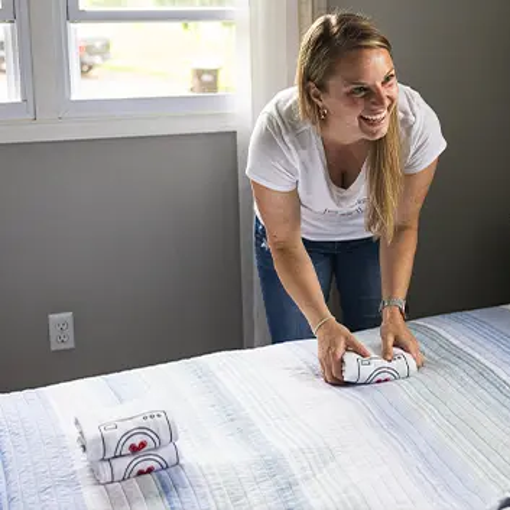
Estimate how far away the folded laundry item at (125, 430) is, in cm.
154.1
